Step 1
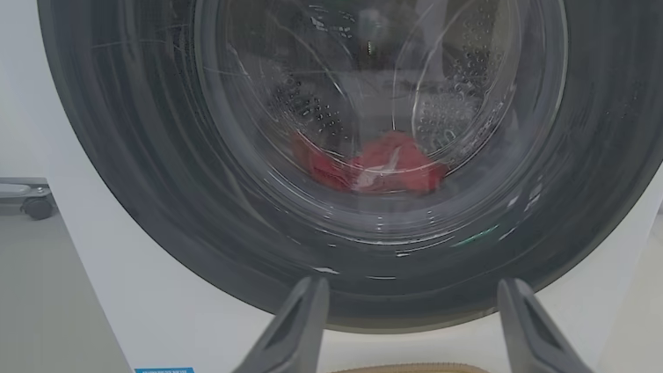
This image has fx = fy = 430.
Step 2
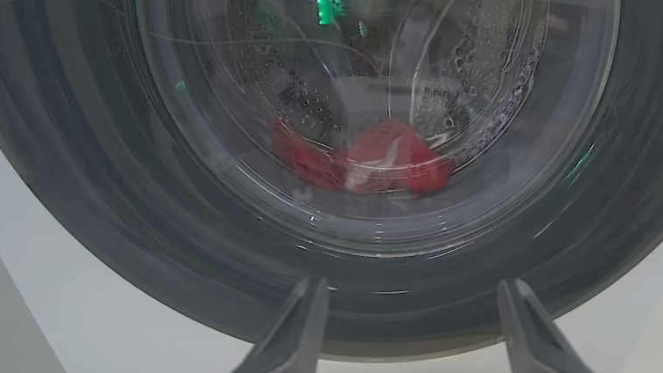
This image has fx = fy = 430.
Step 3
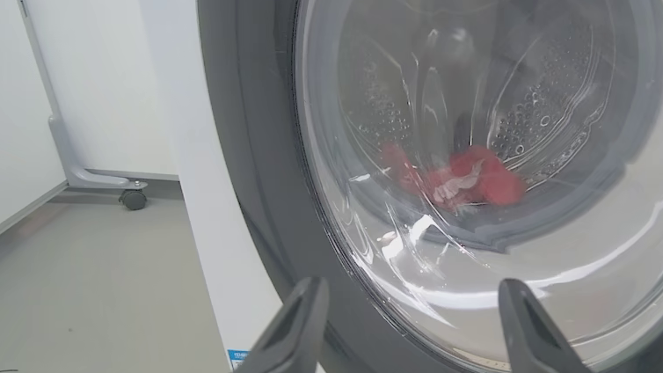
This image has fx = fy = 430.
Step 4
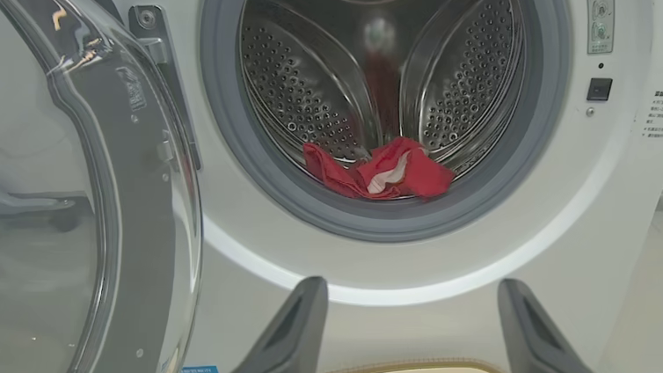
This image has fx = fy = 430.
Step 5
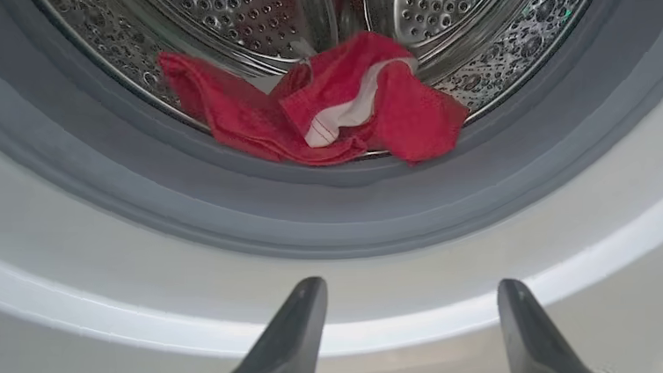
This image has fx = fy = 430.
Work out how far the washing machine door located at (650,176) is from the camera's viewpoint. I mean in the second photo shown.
About 251 mm
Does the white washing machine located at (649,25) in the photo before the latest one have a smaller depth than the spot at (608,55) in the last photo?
No
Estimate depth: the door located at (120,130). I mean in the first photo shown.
About 332 mm
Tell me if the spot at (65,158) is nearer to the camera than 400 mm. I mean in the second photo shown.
Yes
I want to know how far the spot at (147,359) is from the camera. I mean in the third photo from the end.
About 704 mm
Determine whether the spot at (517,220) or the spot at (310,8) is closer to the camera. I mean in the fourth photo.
The spot at (517,220)
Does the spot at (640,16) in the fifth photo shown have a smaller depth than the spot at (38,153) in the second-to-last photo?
Yes
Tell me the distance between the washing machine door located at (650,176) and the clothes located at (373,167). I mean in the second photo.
About 230 mm
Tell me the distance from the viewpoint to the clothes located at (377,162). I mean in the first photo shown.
About 475 mm
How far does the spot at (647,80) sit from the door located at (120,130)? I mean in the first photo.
About 382 mm
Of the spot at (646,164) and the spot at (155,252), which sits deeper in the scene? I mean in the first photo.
The spot at (155,252)
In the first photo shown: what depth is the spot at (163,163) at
About 358 mm
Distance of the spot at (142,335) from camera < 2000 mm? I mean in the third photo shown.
Yes
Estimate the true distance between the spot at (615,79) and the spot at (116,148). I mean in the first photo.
About 367 mm
